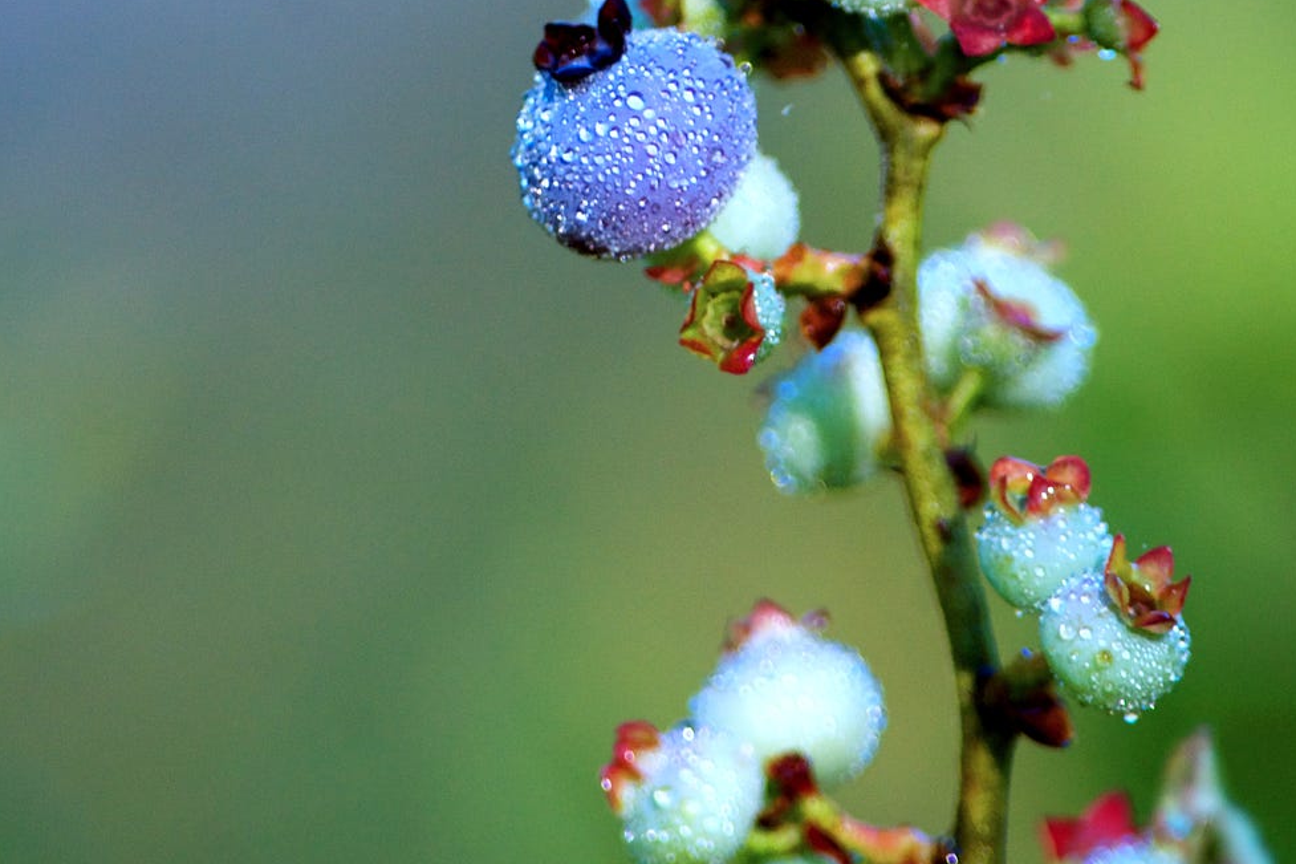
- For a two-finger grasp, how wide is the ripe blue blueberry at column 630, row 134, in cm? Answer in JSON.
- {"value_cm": 1.2}
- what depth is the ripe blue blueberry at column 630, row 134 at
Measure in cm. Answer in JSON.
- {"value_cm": 11.9}
